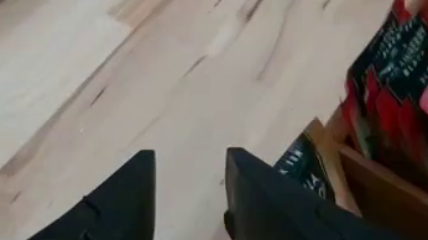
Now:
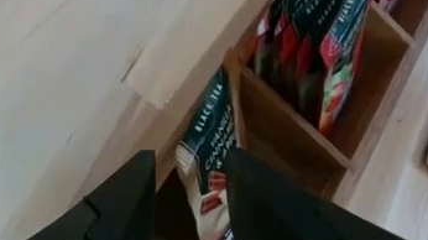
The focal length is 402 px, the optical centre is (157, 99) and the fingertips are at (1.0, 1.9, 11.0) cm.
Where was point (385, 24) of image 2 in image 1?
out of view
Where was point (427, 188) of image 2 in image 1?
out of view
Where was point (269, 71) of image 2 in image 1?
[380, 151]
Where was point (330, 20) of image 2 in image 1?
out of view
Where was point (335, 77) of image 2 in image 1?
out of view
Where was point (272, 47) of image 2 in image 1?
[370, 119]
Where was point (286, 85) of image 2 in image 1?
[410, 167]
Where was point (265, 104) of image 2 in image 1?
[382, 187]
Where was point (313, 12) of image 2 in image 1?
[413, 73]
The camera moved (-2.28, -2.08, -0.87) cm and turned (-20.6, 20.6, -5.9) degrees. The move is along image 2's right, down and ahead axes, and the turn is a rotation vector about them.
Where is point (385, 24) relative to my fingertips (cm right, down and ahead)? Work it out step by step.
Same point in image 1: out of view, so can't triangulate
Depth by eye ≈ 19.6 cm
Right of the camera = (x - centre x) × depth / focal length = (385 - 157) × 19.6 / 402 = 11.1 cm
Down from the camera = (y - centre y) × depth / focal length = (24 - 99) × 19.6 / 402 = -3.7 cm
From the fingertips = (right, down, depth) - fingertips = (11.1, -3.7, 19.6) - (1.0, 1.9, 11.0) = (10.1, -5.6, 8.6) cm
Between the fingers? no
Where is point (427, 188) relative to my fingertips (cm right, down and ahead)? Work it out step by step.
Same point in image 1: out of view, so can't triangulate
Depth by eye ≈ 24.4 cm
Right of the camera ≈ 16.6 cm
Down from the camera ≈ 5.5 cm
From the fingertips = (right, down, depth) - fingertips = (16.6, 5.5, 24.4) - (1.0, 1.9, 11.0) = (15.6, 3.6, 13.4) cm
Between the fingers? no
